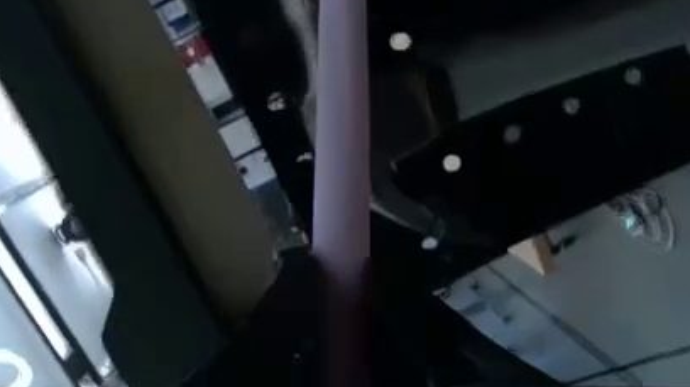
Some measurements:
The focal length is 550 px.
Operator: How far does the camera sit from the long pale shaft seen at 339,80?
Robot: 114 mm.
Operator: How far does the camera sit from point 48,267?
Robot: 3160 mm.
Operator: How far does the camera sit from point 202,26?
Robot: 247 mm.
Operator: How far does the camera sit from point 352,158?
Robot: 109 mm.
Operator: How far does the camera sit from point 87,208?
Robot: 161 mm.
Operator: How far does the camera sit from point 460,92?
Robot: 188 mm.
